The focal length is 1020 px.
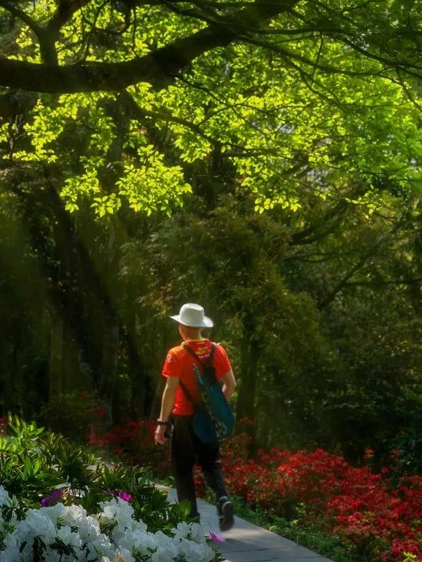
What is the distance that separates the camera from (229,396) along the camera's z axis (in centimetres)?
877

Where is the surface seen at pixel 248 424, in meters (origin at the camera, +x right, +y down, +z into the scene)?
(0.60, 2.27, 16.21)

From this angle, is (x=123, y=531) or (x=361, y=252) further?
(x=361, y=252)

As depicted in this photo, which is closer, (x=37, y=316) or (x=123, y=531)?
(x=123, y=531)

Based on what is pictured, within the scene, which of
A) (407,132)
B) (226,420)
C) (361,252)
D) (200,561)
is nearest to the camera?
(200,561)

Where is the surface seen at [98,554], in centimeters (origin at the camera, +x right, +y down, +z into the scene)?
(-42, 102, 379)

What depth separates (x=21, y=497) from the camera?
15.9 ft

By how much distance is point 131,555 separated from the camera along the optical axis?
3790 mm

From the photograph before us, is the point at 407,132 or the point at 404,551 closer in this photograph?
the point at 404,551

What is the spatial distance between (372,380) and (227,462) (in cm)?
516

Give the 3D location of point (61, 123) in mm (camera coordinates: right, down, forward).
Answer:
(-1910, -2017, 12929)

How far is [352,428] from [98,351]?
5.13m

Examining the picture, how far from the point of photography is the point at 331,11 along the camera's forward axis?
657 centimetres

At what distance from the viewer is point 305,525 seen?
424 inches

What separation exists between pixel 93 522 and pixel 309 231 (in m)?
13.9

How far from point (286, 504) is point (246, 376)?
6.03m

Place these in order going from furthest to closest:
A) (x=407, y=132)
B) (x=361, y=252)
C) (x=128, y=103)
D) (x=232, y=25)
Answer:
(x=361, y=252)
(x=128, y=103)
(x=407, y=132)
(x=232, y=25)

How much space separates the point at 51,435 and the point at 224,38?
114 inches

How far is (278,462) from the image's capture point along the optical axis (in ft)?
52.6

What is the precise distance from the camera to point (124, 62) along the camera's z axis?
6752 millimetres

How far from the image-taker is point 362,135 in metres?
11.6

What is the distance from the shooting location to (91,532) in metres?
3.84

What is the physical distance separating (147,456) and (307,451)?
3390 millimetres
